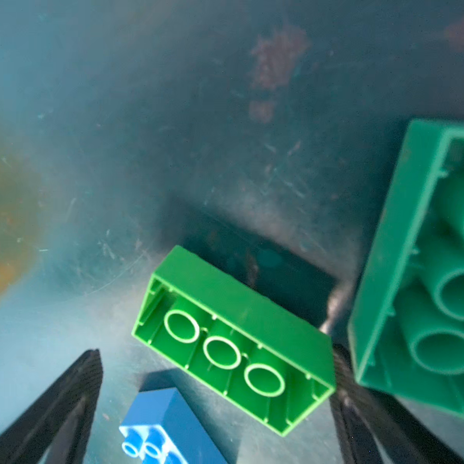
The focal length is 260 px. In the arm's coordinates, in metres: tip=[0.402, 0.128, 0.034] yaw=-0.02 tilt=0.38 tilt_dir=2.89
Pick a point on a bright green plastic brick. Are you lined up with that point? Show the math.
Bright green plastic brick: at (232, 342)
Spot straight below the gripper: (200, 364)
Error right in the picture ~ 0.012 m
Error up in the picture ~ 0.014 m
Picture right, in the arm's axes = (cos(yaw), sin(yaw)) = (cos(-0.02), sin(-0.02)) = (1.000, -0.020)
Picture up, in the arm's axes = (-sin(yaw), cos(yaw)) = (0.020, 1.000)
Move = error right * picture right + error up * picture up = 0.012 * (1.000, -0.020) + 0.014 * (0.020, 1.000) = (0.012, 0.014) m
Target = tip + move = (0.402, 0.128) + (0.012, 0.014) = (0.414, 0.142) m
Length of the move = sqrt(0.012**2 + 0.014**2) = 0.018 m
Lined up (within 0.02 m)? 0.018 < 0.02, so yes
